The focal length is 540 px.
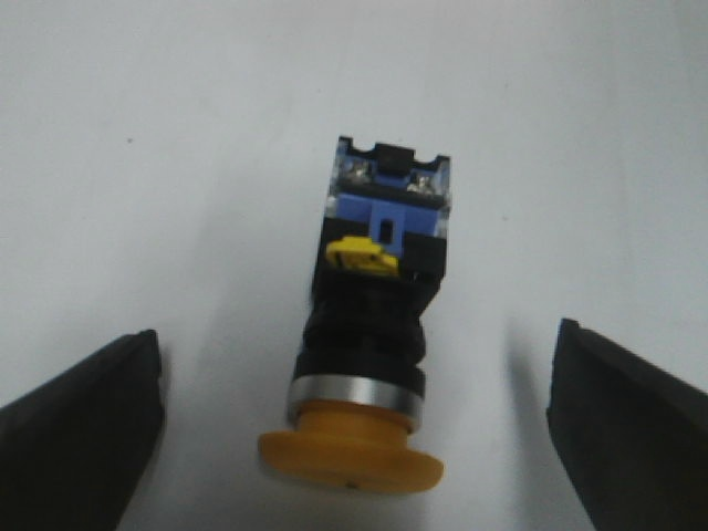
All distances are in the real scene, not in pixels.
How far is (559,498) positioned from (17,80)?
203 millimetres

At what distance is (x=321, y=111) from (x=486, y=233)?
0.070 m

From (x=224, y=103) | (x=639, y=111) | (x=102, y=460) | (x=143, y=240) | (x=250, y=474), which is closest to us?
(x=102, y=460)

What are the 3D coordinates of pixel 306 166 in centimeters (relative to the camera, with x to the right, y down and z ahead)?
(-1.6, -2.4, 17.6)

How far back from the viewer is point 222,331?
14.8 centimetres

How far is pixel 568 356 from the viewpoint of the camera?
99 millimetres

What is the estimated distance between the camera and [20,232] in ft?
0.503

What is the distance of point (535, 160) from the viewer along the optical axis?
0.189m

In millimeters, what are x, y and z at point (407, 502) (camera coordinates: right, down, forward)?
(13, 64, 134)

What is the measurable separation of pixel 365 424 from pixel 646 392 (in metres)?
0.050

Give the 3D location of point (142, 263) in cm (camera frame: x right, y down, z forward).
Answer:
(-6.0, 0.6, 15.4)

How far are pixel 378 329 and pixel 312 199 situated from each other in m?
0.069

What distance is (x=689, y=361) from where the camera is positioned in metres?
0.159

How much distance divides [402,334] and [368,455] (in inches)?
0.97

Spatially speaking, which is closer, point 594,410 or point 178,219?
point 594,410

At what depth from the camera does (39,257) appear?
15.1cm

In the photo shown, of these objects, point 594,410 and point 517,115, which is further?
point 517,115

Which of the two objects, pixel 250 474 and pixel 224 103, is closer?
pixel 250 474

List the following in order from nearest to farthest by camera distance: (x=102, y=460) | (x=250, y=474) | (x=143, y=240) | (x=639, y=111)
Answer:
(x=102, y=460) → (x=250, y=474) → (x=143, y=240) → (x=639, y=111)

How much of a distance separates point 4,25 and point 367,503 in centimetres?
19.3

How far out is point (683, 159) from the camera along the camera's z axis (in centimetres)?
19.6

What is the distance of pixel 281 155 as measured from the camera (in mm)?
177

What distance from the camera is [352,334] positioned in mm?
114
